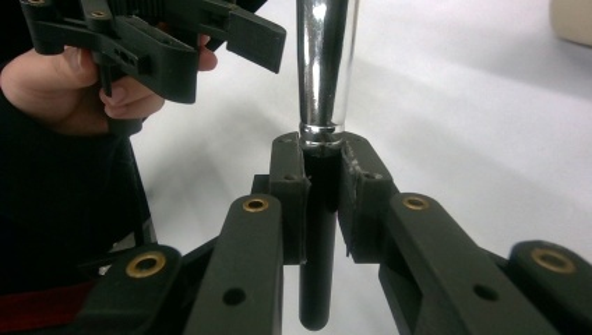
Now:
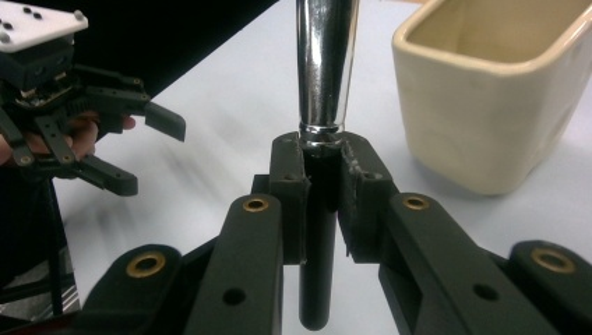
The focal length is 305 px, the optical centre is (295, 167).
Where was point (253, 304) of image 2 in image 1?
on the gripper
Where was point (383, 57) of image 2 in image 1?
out of view
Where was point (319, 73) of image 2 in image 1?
moved
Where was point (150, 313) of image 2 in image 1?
on the gripper
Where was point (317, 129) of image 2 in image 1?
moved
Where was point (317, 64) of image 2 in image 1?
moved
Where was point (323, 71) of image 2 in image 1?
moved
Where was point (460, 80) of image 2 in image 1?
out of view
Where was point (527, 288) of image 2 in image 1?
on the gripper
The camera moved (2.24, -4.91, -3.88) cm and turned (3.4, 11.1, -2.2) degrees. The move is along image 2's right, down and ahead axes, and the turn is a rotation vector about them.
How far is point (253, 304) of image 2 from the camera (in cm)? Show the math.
Match in image 1: it moves with the camera, so can't triangulate
Depth: about 4.6 cm
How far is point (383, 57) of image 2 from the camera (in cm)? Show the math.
Match in image 1: out of view, so can't triangulate
Depth: about 33.8 cm
